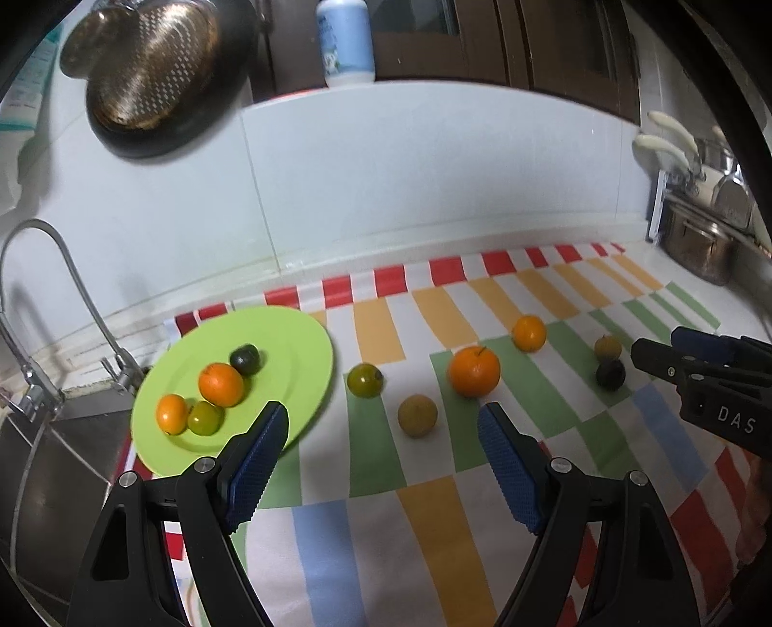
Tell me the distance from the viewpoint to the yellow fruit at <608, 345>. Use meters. 0.210m from the camera.
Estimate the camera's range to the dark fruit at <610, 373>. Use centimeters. Looks like 18.8cm.
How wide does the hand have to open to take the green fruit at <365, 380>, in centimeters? 2.9cm wide.
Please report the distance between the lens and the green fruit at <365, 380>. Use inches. Its depth is about 8.6in.
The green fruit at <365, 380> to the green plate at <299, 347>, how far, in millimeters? That's roughly 86mm.
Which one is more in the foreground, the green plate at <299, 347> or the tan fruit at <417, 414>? The tan fruit sits closer.
